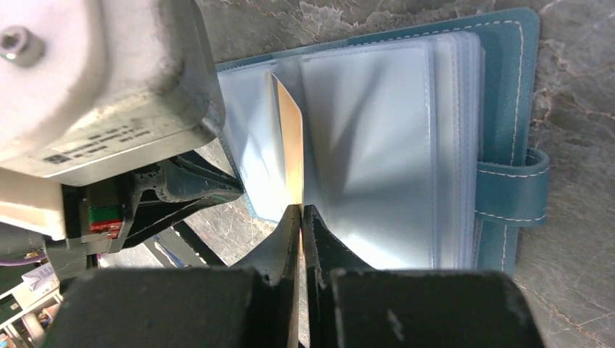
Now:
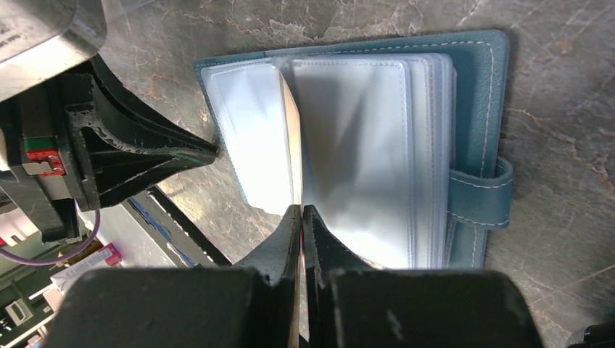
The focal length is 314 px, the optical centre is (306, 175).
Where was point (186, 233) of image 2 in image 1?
[177, 233]
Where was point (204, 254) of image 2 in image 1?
[197, 255]
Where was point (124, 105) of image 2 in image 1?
moved
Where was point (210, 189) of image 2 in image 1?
hidden
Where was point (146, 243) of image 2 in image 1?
hidden
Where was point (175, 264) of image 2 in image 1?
[162, 265]
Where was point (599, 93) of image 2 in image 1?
out of view
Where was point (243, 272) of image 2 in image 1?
on the gripper
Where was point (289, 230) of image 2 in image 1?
on the gripper
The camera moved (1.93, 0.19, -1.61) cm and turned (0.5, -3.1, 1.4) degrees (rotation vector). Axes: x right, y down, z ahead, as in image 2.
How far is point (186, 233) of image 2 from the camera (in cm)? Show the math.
Match in image 1: (177, 233)
Lens distortion: small
Corrected for the turn = (177, 233) rotated by (-0.5, 3.1, -1.4) degrees = (198, 238)
Shift in x = 198 - 186 = 12 px
Pixels from centre = 198 - 306 = -108 px
Depth = (focal length * move right - pixels from centre * move ahead) / shift = (314 * 1.93 - (-108) * (-1.61)) / 12 = (606.02 - 173.88) / 12 = 432.14 / 12 = 36.0 cm
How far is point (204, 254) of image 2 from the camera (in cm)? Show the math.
Match in image 1: (197, 255)
Lens distortion: small
Corrected for the turn = (197, 255) rotated by (-0.5, 3.1, -1.4) degrees = (217, 259)
Shift in x = 217 - 204 = 13 px
Pixels from centre = 217 - 306 = -89 px
Depth = (focal length * move right - pixels from centre * move ahead) / shift = (314 * 1.93 - (-89) * (-1.61)) / 13 = (606.02 - 143.29) / 13 = 462.73 / 13 = 35.6 cm
